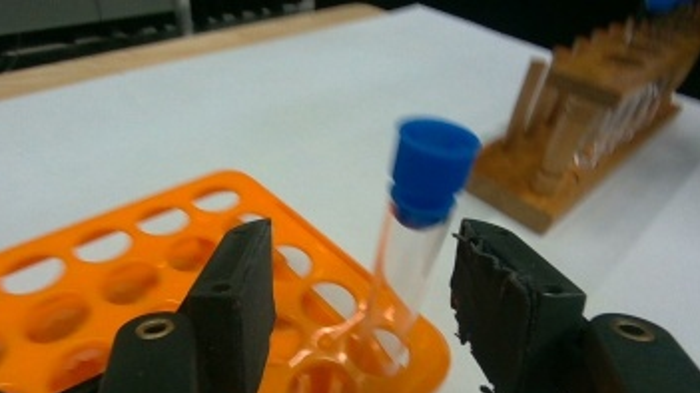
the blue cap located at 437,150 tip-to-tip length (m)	0.022
